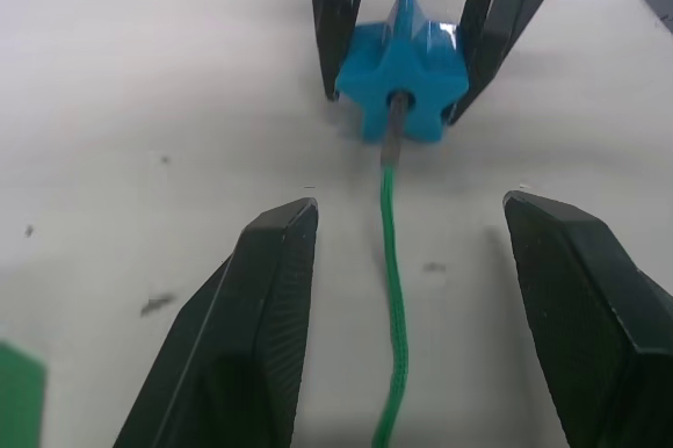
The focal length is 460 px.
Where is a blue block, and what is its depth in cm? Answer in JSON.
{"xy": [411, 53], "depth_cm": 10.9}
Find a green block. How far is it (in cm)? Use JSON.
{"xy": [21, 373], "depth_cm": 8.2}
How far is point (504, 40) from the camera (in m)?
0.115
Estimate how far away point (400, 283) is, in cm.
10.2
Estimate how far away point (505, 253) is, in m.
0.107
